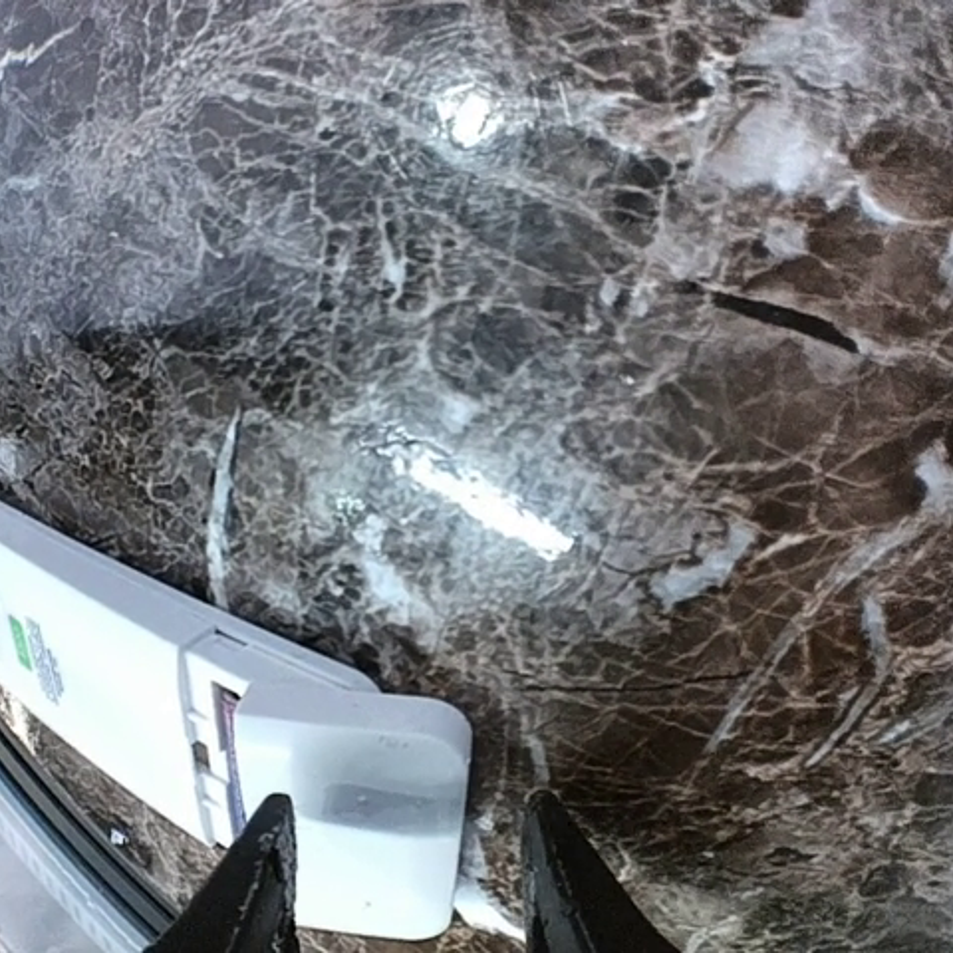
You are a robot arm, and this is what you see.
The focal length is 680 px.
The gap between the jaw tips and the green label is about 11.2 centimetres.
